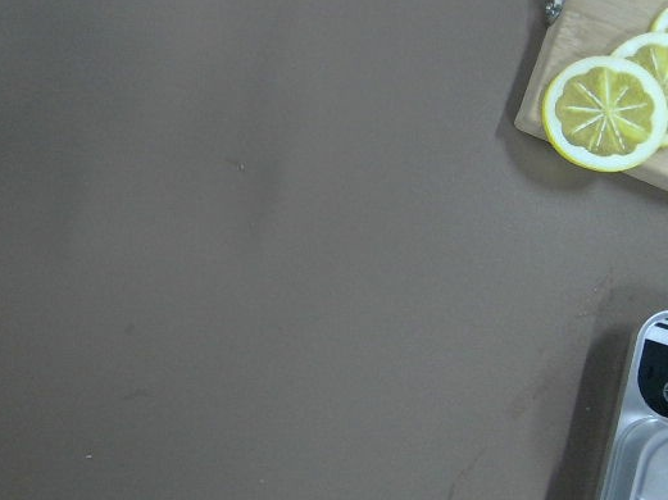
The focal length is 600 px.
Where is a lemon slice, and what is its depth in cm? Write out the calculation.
Location: (604, 104)
Endpoints: (605, 57), (605, 171)
Apparent size = 171 - 57 = 114 px
Actual size ≈ 5.7 cm
Depth = focal length · actual size / apparent size = 600 · 5.7 / 114 = 30.0 cm
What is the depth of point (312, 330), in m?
0.30
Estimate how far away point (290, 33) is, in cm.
31.8
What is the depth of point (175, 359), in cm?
29.4
